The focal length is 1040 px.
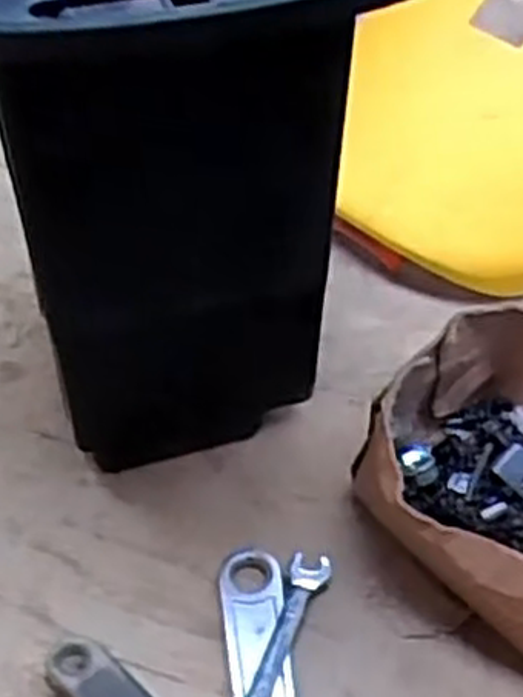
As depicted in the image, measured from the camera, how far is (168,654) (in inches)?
23.47

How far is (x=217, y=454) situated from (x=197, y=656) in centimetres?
14.4

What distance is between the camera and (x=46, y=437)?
2.321 feet

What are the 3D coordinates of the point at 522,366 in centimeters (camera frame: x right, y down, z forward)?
(17.5, 1.3, 69.0)

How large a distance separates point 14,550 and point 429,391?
284 millimetres

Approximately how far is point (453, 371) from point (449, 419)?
0.04 metres

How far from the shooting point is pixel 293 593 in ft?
2.00

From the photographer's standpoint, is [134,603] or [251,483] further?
[251,483]

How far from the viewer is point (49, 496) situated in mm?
674

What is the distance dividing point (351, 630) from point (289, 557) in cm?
5.8

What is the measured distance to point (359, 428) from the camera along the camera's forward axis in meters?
0.71

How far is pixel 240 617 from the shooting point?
60.4 cm

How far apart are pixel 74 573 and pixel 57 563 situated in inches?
0.52

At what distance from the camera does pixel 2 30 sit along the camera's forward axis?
37.0 cm

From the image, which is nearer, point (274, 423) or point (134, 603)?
point (134, 603)

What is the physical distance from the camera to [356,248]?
82.9 cm

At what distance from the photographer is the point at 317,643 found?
59.8 centimetres

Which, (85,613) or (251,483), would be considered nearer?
(85,613)

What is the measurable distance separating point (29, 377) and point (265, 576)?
0.24 m

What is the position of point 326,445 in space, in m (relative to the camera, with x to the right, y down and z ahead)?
(0.045, 0.067, 0.703)

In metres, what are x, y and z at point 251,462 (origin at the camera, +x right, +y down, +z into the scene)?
(-0.006, 0.077, 0.695)
